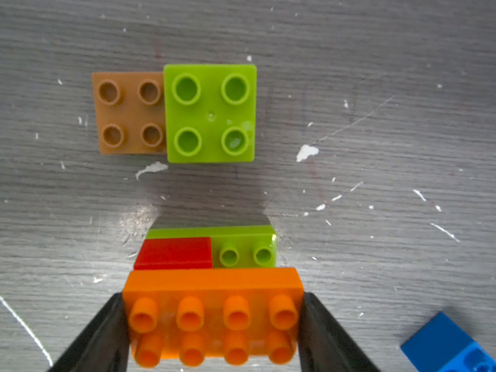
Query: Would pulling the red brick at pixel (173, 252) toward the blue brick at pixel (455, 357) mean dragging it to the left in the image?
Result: No
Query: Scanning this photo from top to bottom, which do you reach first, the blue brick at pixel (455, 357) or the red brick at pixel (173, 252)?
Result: The red brick
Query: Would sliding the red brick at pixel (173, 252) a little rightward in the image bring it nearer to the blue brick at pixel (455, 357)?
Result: Yes
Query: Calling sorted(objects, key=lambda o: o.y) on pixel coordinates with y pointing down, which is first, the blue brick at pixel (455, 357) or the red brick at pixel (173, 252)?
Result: The red brick
